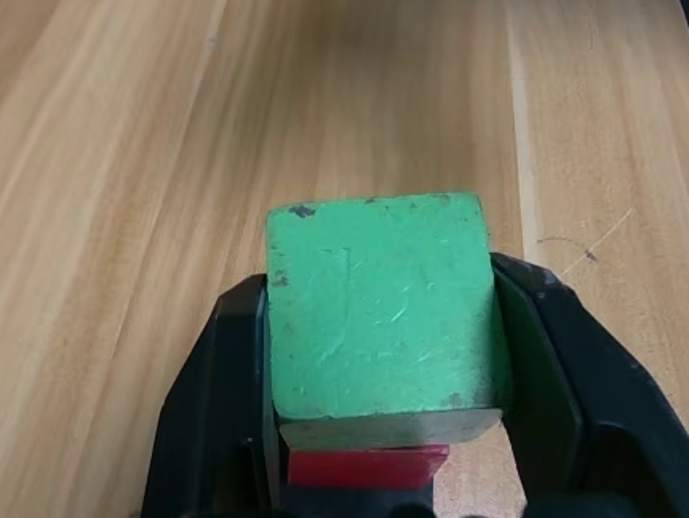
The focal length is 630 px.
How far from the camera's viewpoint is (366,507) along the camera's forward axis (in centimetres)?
18.5

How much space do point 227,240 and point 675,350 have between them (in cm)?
16.7

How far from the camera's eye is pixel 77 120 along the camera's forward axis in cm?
26.3

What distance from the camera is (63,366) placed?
0.206 m

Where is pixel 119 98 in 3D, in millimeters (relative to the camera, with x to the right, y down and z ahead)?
(-99, -71, 272)

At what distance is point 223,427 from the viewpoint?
84 mm

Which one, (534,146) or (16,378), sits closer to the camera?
(16,378)

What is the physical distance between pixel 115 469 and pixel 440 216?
0.439 ft

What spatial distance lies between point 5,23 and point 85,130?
8.1 centimetres

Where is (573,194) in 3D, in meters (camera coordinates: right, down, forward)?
(0.093, -0.026, 0.267)

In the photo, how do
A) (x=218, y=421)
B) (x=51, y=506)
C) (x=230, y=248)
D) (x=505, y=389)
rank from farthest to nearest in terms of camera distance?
1. (x=230, y=248)
2. (x=51, y=506)
3. (x=505, y=389)
4. (x=218, y=421)

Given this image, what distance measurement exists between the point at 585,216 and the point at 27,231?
0.219 metres

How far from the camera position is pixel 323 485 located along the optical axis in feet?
0.601

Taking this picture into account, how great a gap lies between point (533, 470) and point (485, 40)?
0.845ft

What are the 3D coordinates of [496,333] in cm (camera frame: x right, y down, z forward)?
(2.6, 1.3, 11.2)

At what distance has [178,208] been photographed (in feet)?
0.805

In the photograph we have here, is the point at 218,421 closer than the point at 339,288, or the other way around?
the point at 218,421

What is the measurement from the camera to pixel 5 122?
25.8 centimetres

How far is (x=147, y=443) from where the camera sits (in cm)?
19.6

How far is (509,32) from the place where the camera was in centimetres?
31.8

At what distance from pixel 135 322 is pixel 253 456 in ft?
0.490

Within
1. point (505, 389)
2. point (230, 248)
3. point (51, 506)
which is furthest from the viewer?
point (230, 248)
